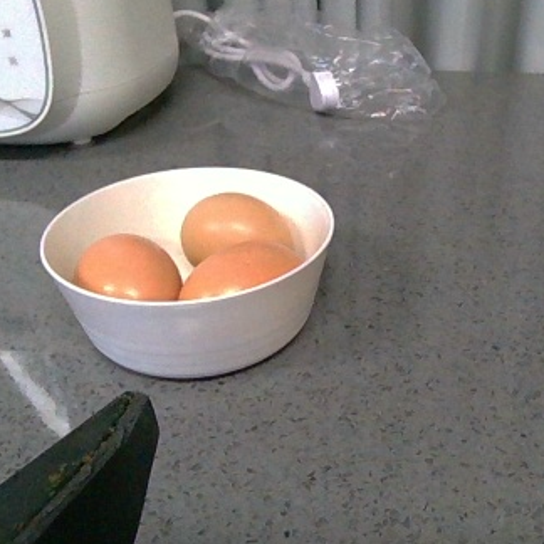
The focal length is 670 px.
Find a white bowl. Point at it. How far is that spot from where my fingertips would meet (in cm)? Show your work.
Where the fingertips would meet: pixel (412, 413), depth ≈ 10.0 cm
White bowl: pixel (219, 334), depth ≈ 24.3 cm
Forward = object depth - fingertip depth = 24.3 - 10.0 = 14.3 cm
Right of the fingertips ≈ -5.9 cm
Down from the fingertips ≈ 0.4 cm
Straight-line distance = √(forward² + right² + down²) = √(14.3² + (-5.9)² + 0.4²) = 15.5 cm
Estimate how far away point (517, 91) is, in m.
0.61
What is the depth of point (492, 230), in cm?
37.9
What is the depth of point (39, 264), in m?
0.34
